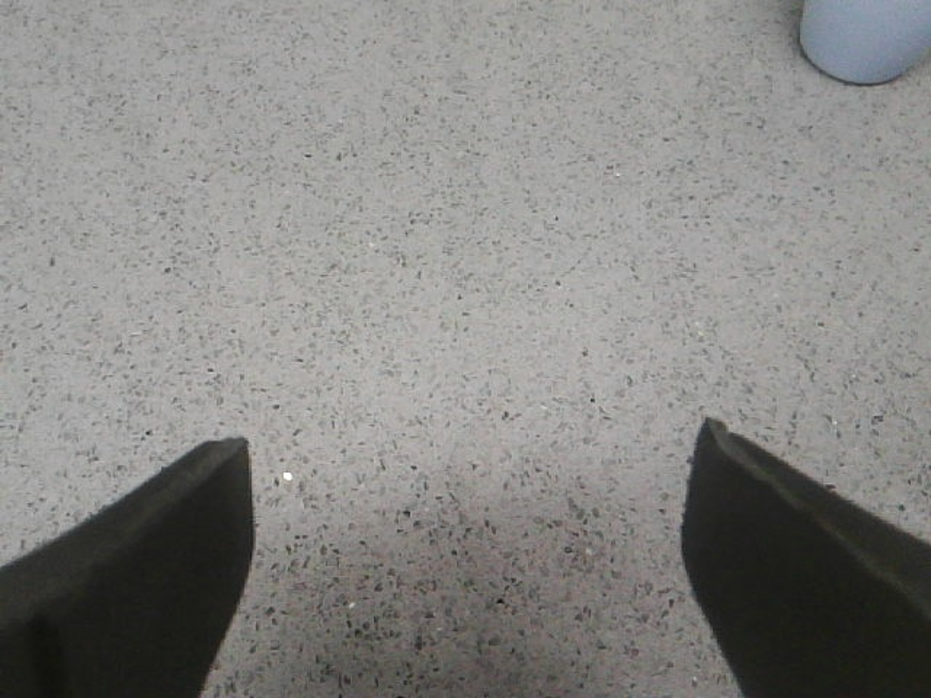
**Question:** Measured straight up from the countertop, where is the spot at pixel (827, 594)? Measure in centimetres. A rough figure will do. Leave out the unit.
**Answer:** 17

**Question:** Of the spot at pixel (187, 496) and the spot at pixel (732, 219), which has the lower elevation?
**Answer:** spot at pixel (732, 219)

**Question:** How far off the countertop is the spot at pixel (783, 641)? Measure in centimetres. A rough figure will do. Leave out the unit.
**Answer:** 16

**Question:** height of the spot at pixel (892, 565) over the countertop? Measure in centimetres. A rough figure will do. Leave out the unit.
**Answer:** 18

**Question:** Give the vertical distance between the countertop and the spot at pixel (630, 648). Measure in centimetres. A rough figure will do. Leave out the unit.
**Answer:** 0

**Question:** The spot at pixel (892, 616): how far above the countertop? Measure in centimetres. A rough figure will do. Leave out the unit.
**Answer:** 18

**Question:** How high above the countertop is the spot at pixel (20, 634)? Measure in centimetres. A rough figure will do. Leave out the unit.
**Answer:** 19

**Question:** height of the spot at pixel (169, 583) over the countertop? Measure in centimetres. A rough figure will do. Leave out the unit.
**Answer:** 17

